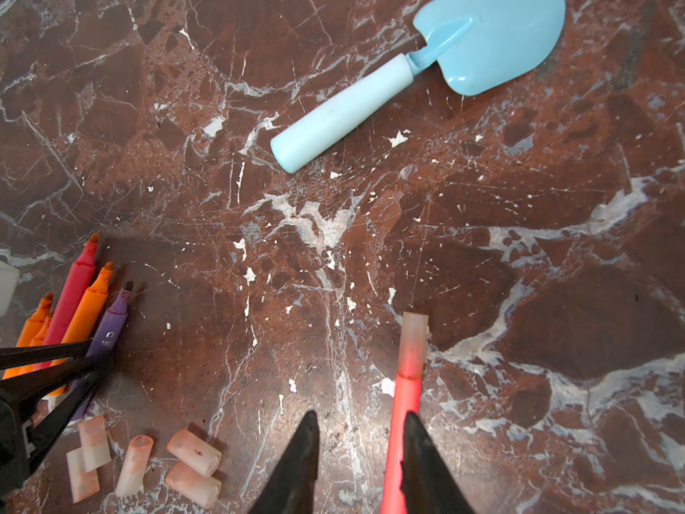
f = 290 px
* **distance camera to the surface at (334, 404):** 7.6 in
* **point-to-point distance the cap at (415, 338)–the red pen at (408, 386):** 1.0 in
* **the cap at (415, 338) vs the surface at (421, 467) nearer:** the surface at (421, 467)
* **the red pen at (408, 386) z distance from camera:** 6.5 in
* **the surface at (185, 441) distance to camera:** 8.4 in
